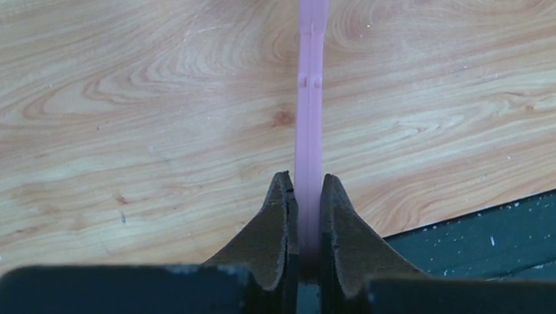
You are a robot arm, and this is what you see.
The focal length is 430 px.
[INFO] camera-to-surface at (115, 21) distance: 28 centimetres
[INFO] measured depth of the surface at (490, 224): 34 centimetres
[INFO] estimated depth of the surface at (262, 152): 31 centimetres
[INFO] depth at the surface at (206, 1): 28 centimetres
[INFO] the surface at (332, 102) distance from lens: 30 centimetres
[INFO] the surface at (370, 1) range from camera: 28 centimetres
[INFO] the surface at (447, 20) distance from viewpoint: 29 centimetres
